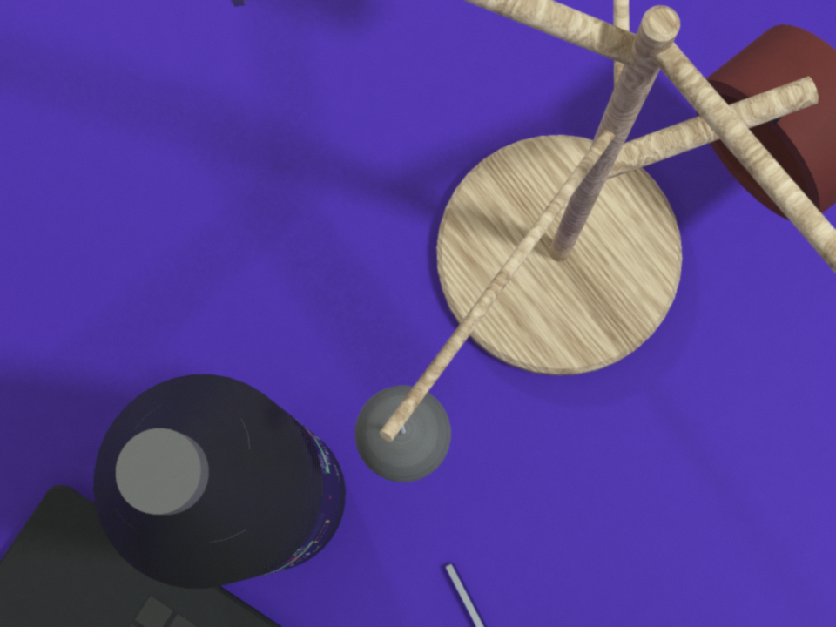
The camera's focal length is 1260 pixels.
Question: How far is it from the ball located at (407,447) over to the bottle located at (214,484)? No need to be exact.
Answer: About 3 inches

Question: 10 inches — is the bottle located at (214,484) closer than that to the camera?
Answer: No

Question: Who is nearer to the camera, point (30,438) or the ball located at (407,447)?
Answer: The ball located at (407,447)

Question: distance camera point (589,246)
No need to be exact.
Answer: About 30 inches

